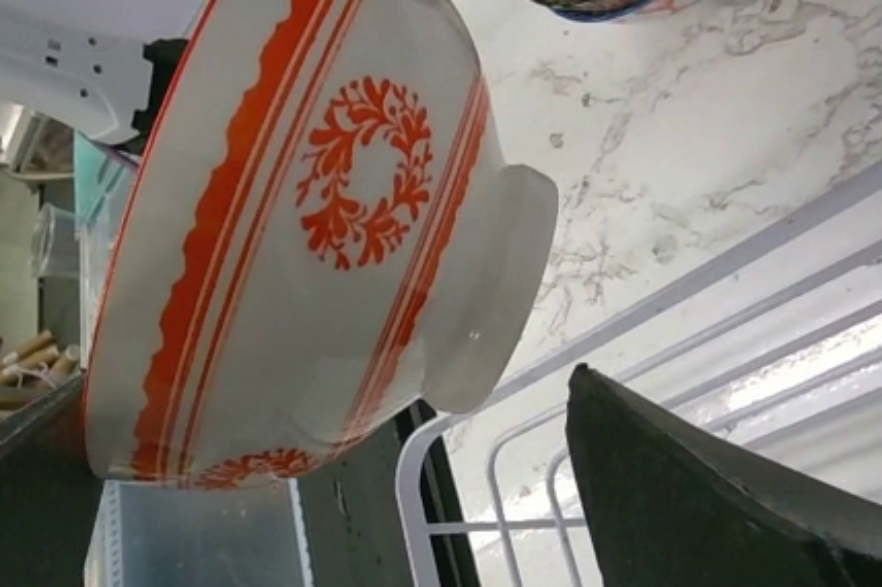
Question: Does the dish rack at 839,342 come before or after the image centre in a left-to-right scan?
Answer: After

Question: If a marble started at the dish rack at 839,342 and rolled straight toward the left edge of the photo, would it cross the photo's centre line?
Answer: Yes

